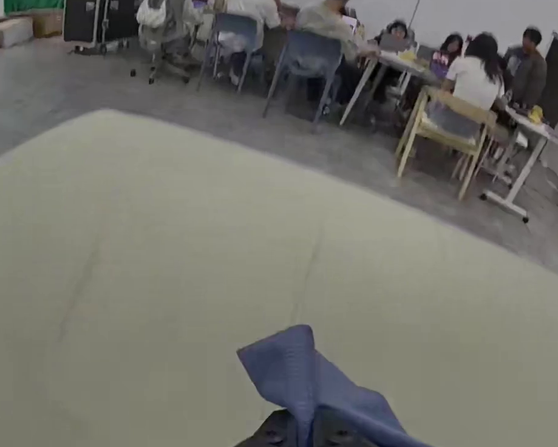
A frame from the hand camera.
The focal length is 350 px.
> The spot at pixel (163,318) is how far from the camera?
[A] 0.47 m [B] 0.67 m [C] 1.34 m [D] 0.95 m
[A] 0.47 m
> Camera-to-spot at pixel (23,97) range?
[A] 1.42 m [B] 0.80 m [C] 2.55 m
[C] 2.55 m
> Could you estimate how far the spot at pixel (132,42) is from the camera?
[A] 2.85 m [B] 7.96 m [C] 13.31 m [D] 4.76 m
[D] 4.76 m
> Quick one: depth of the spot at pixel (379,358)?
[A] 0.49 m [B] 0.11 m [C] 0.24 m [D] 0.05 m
[A] 0.49 m
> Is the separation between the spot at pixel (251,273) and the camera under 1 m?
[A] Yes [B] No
[A] Yes
